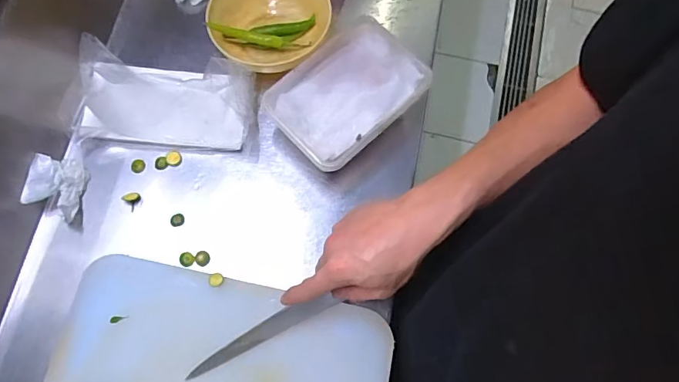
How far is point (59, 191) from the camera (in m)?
0.492
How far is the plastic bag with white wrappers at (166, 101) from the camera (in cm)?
52.5
